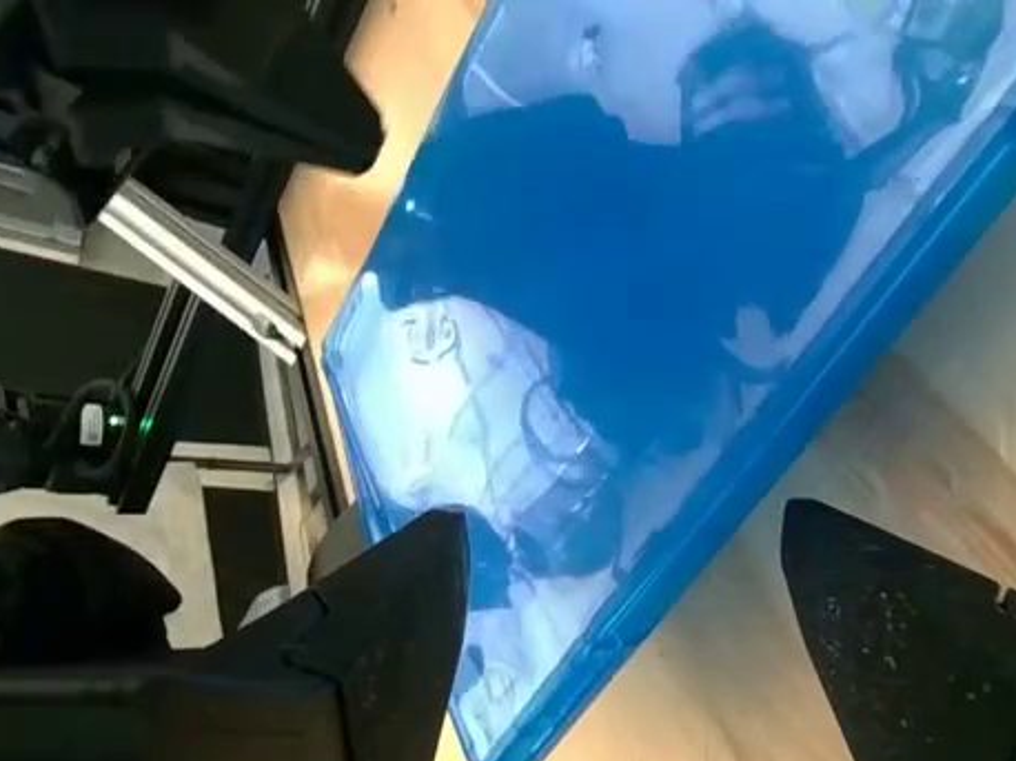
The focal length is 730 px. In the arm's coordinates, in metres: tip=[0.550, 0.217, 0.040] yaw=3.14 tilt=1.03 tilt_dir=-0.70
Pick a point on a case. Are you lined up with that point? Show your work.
Case: pixel (706, 147)
Going straight down, the gripper lands at: (645, 526)
Offset right in the picture ≈ 0.012 m
Offset up in the picture ≈ 0.060 m
Picture right, in the arm's axes = (cos(yaw), sin(yaw)) = (cos(3.14), sin(3.14)) = (-1.000, 0.002)
Picture up, in the arm's axes = (-sin(yaw), cos(yaw)) = (-0.002, -1.000)
Move = offset right × picture right + offset up × picture up = 0.012 × (-1.000, 0.002) + 0.060 × (-0.002, -1.000) = (-0.012, -0.060) m
Goal = tip + move = (0.550, 0.217) + (-0.012, -0.060) = (0.538, 0.157) m
Length of the move = √((-0.012)² + (-0.060)²) = 0.061 m
Lined up (within 0.02 m)? 0.061 ≥ 0.02, so no
